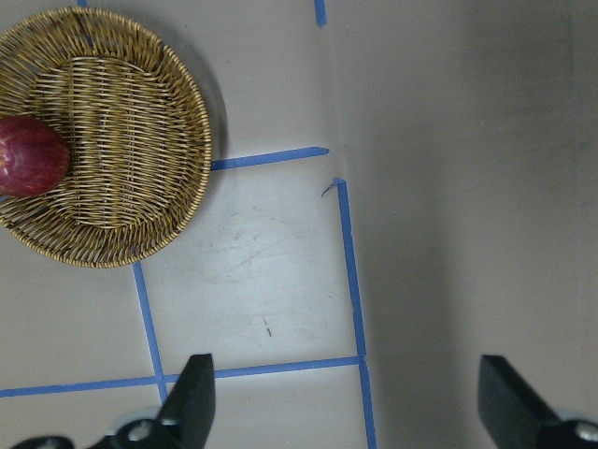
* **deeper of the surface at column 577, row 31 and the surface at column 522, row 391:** The surface at column 577, row 31.
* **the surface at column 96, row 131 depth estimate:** 0.453m.
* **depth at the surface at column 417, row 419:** 0.495m.
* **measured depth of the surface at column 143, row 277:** 0.484m.
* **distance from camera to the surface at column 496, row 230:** 0.453m.
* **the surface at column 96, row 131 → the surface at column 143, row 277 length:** 0.164m.
